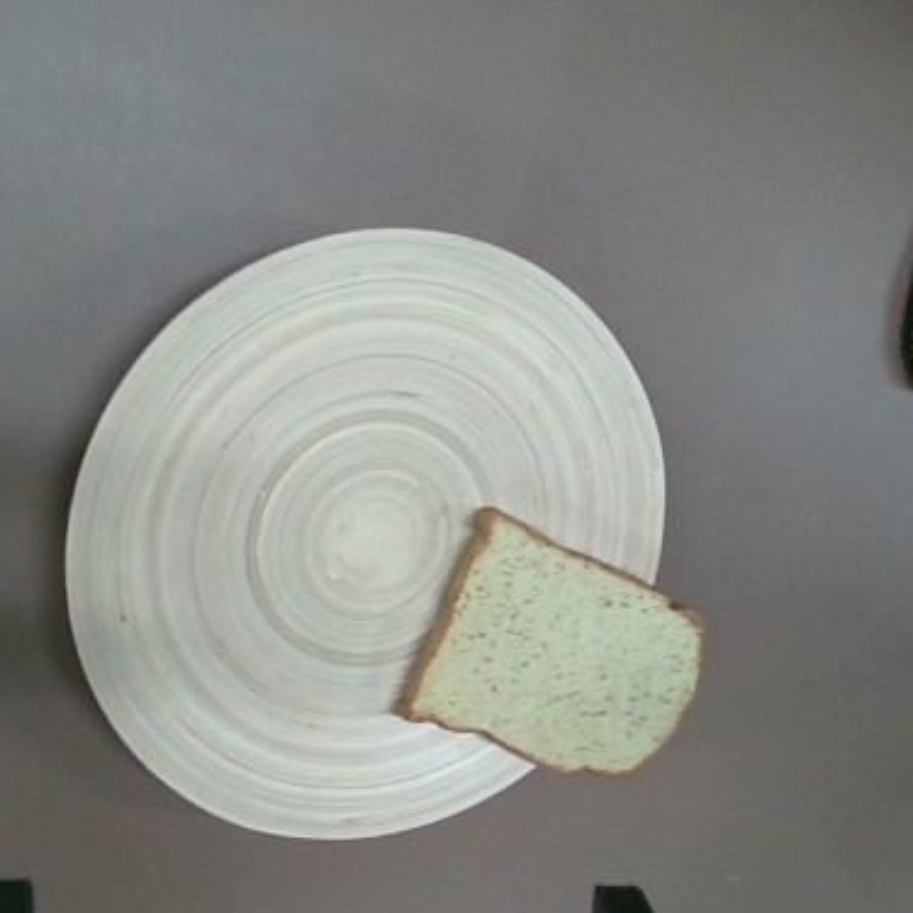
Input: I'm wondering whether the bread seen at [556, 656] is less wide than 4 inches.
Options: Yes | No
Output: No
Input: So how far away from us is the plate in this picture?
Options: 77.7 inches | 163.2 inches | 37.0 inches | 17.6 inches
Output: 17.6 inches
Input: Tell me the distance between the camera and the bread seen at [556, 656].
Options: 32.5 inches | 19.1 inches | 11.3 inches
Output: 19.1 inches
